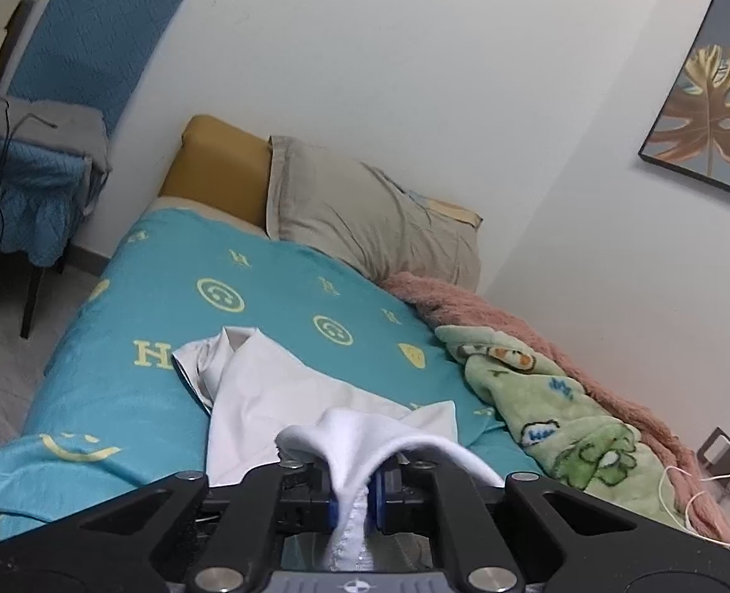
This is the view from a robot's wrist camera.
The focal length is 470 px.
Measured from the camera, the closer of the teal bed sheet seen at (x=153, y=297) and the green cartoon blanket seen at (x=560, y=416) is the teal bed sheet.
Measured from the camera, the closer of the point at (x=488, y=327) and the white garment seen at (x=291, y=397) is the white garment seen at (x=291, y=397).
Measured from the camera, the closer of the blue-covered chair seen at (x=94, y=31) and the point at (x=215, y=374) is the point at (x=215, y=374).
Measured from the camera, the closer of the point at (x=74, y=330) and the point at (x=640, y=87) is the point at (x=74, y=330).
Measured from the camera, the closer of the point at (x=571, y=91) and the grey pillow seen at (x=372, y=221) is the grey pillow seen at (x=372, y=221).
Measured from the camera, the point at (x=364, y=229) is 114.5 cm away.
